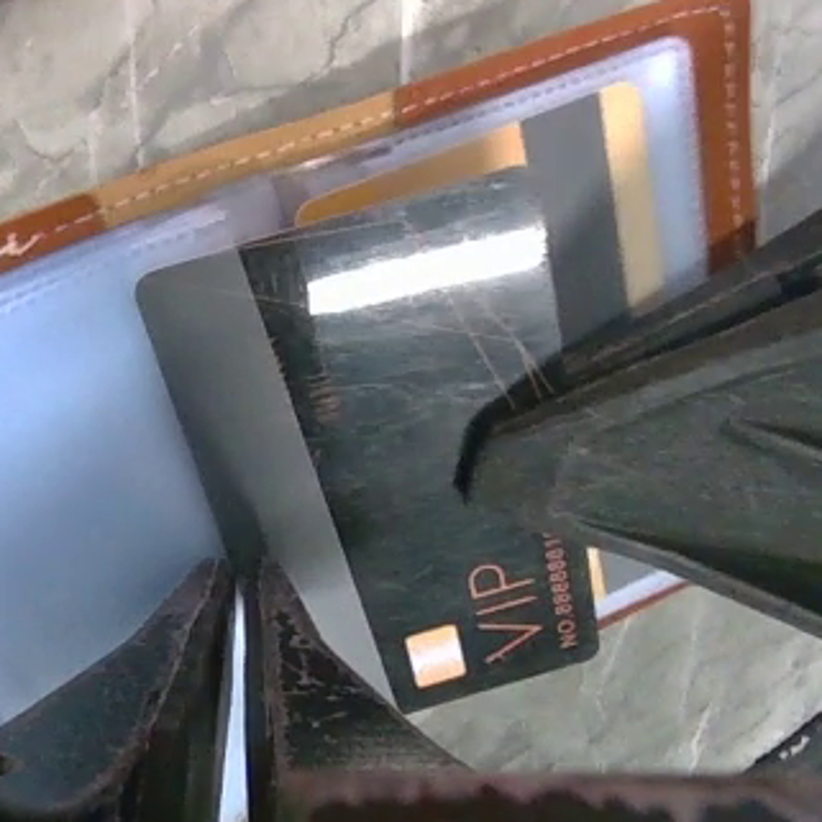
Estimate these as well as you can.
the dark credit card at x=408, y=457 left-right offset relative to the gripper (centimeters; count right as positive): 1.8
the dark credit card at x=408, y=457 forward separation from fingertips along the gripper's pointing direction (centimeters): 1.4
